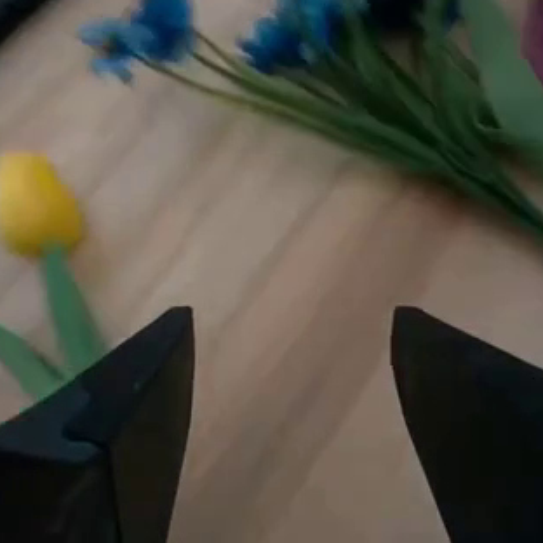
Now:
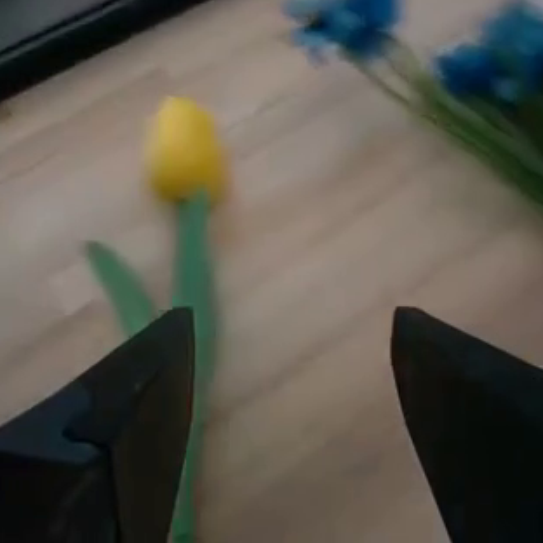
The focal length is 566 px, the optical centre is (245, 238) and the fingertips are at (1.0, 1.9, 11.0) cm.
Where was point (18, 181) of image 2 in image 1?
out of view
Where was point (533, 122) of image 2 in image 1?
[336, 77]
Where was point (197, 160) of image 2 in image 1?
[48, 211]
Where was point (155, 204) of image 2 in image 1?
[19, 262]
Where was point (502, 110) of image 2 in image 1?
[309, 71]
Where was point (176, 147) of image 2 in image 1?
[24, 202]
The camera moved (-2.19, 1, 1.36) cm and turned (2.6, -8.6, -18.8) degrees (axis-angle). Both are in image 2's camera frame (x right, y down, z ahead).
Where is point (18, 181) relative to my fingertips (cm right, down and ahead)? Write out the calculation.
Match in image 1: out of view, so can't triangulate
Depth by eye ≈ 26.1 cm
Right of the camera = (x − centre x) × depth / focal length = (18 − 245) × 26.1 / 566 = -10.5 cm
Down from the camera = (y − centre y) × depth / focal length = (181 − 238) × 26.1 / 566 = -2.6 cm
From the fingertips = (right, down, depth) − fingertips = (-10.5, -2.6, 26.1) − (1.0, 1.9, 11.0) = (-11.5, -4.5, 15.1) cm
Between the fingers? no
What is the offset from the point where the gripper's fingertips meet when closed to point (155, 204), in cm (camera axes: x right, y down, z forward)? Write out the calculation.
Match in image 1: (19, 262)
Lens distortion: small
Without the rotation = (19, 262) rotated by (-2.6, 8.6, 18.8) degrees = (111, 228)
Shift in x = 111 − 155 = -44 px
Pixels from centre = 111 − 245 = -134 px
Depth = (focal length × move right − pixels from centre × move ahead) / shift = (566 × (-2.19) − (-134) × 1.36) / (-44) = (-1239.54 − (-182.24)) / (-44) = -1057.3 / (-44) = 24.0 cm
Right of the camera = (x − centre x) × depth / focal length = (155 − 245) × 24.0 / 566 = -3.8 cm
Down from the camera = (y − centre y) × depth / focal length = (204 − 238) × 24.0 / 566 = -1.4 cm
From the fingertips = (right, down, depth) − fingertips = (-3.8, -1.4, 24.0) − (1.0, 1.9, 11.0) = (-4.8, -3.3, 13.0) cm
Between the fingers? no
